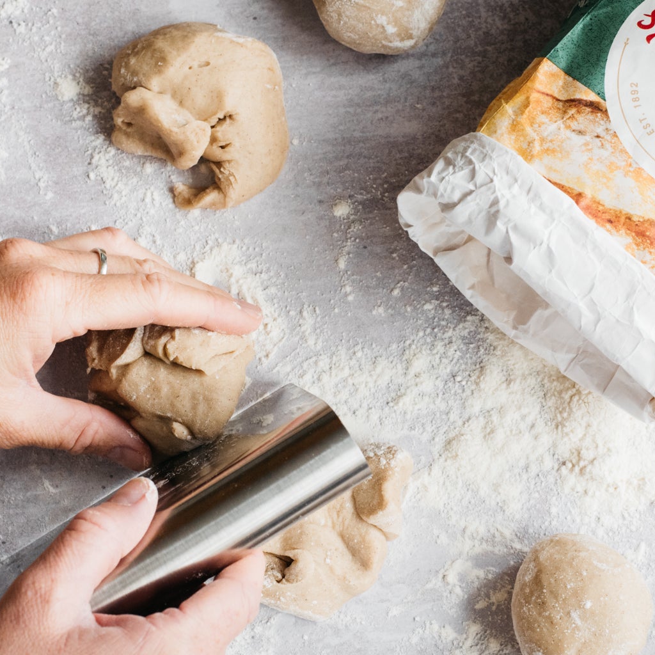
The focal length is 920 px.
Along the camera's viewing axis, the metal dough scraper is 32 cm out.
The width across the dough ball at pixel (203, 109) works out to 7 cm.
